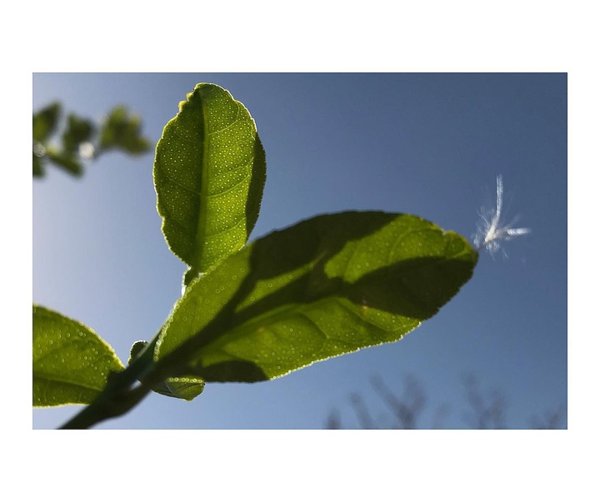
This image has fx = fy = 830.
Question: Please report the distance between the lens and the green leaf near (x=314, y=295). Tell me briefly.
Answer: Depth: 5.0 inches.

Question: The green leaf near (x=314, y=295) — real length? Tell me briefly.
Answer: Around 2.0 inches long.

Question: For the green leaf near (x=314, y=295), is its width over 2 inches?
Answer: no

